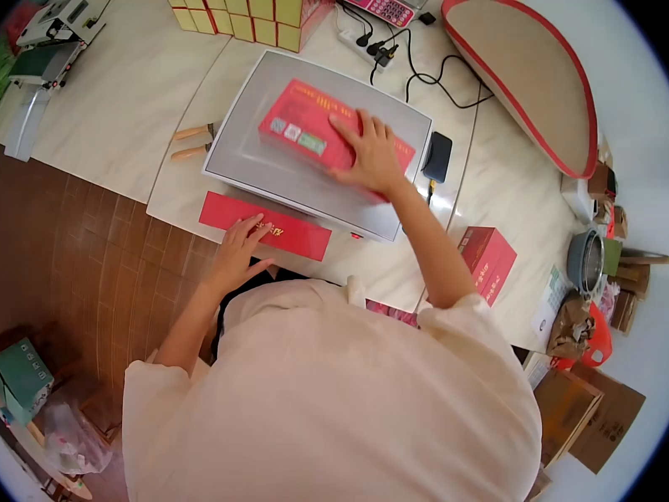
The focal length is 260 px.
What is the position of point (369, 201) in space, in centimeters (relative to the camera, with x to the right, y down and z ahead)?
(6.9, -9.7, 49.6)

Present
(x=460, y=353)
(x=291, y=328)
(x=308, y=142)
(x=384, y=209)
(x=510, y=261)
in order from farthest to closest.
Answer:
1. (x=510, y=261)
2. (x=384, y=209)
3. (x=308, y=142)
4. (x=291, y=328)
5. (x=460, y=353)

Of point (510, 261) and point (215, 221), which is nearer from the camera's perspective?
point (215, 221)

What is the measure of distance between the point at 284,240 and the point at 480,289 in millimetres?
508

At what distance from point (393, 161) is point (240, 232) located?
286 millimetres

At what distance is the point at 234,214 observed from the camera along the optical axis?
0.460 meters

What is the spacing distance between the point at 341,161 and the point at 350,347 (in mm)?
296

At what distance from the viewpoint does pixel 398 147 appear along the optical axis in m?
0.434

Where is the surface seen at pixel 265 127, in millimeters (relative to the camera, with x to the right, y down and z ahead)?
(-112, -206, 383)

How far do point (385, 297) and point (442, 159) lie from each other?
418mm

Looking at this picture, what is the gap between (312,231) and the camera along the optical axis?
1.648 ft

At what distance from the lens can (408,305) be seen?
2.336ft

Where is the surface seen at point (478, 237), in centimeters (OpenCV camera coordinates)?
(39.6, -3.6, 62.9)

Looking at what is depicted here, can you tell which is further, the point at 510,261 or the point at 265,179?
the point at 510,261

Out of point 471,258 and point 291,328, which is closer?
point 291,328

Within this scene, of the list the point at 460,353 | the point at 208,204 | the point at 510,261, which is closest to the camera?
the point at 460,353

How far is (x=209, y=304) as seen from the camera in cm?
38.7

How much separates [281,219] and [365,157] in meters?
0.203

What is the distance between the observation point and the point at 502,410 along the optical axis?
0.500 ft

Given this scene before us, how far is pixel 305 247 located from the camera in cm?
50.1

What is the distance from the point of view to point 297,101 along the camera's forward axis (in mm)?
386

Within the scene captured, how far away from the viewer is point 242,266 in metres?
0.426

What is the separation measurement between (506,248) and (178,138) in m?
0.909
